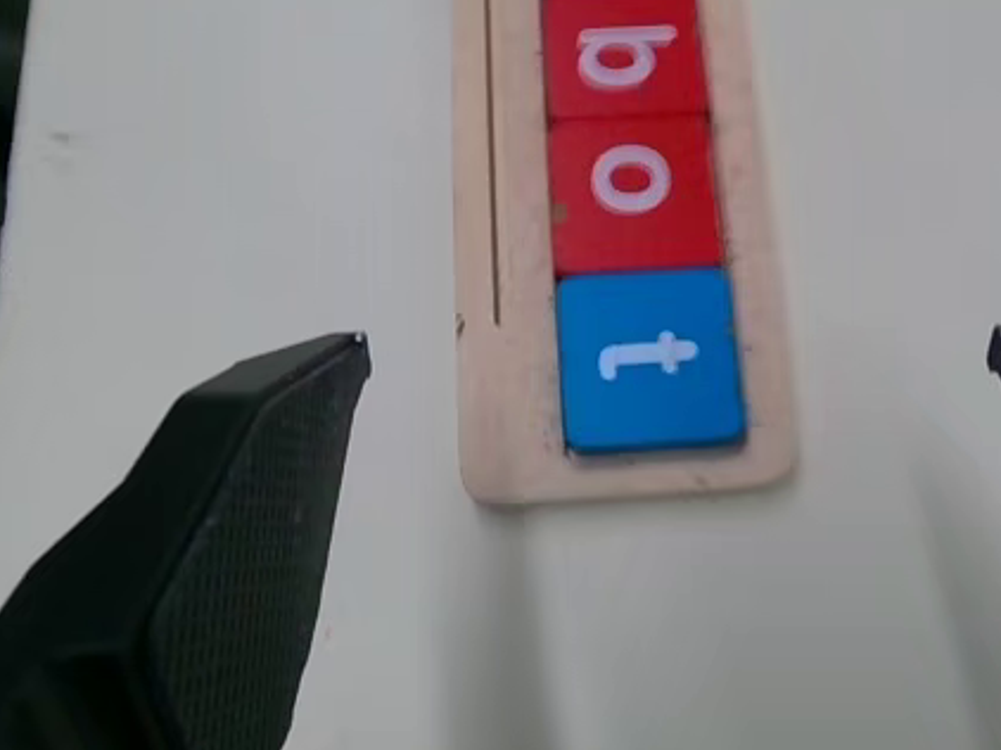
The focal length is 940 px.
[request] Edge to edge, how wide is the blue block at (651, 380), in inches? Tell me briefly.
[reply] Close to 1.3 inches.
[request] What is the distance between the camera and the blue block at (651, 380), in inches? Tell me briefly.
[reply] 6.7 inches.
